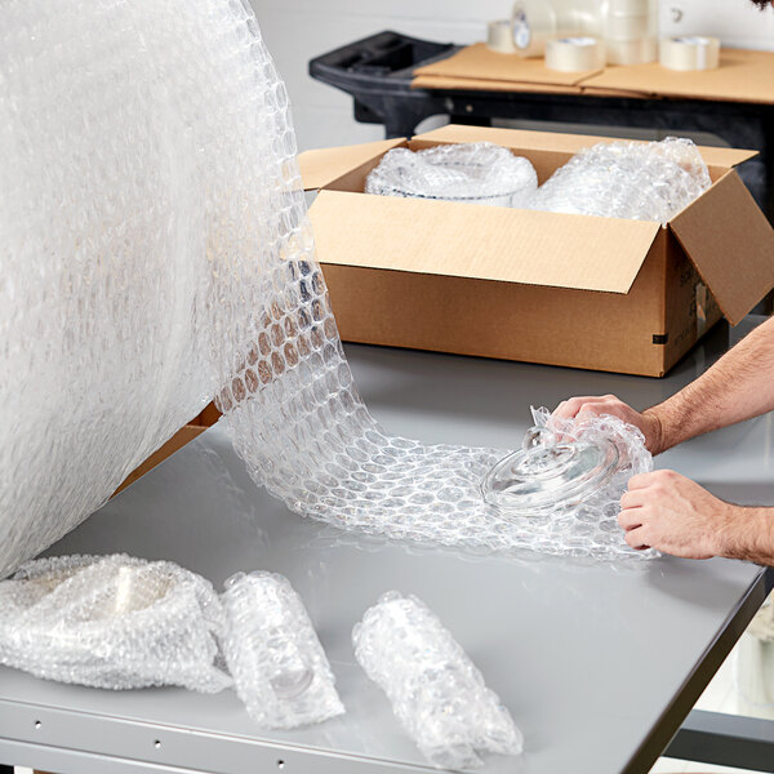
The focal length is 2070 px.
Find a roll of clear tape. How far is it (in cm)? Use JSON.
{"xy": [689, 53], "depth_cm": 402.9}
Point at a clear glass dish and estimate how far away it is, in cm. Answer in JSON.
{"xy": [550, 474], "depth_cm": 222.2}
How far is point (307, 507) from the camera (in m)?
2.243
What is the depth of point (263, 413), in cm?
233.1
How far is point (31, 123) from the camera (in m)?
1.944
